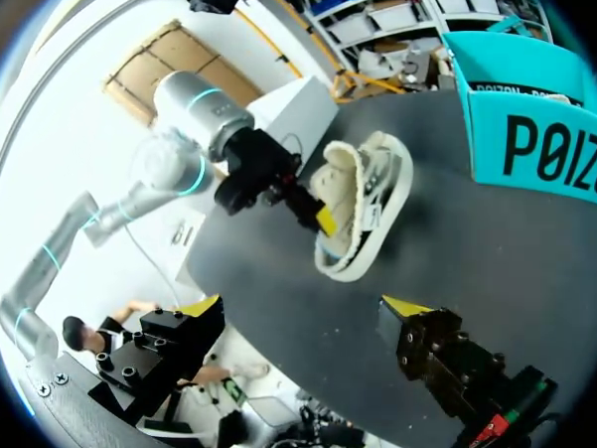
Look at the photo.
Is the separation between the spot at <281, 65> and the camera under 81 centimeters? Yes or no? No.
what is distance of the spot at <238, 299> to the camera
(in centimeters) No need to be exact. Approx. 43 centimeters.
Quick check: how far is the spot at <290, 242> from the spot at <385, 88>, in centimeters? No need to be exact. Approx. 209 centimeters.
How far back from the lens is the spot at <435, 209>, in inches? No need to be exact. Approx. 10 inches.
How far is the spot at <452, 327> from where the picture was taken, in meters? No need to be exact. Approx. 0.06 meters.
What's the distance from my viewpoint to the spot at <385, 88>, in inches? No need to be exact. Approx. 66 inches.
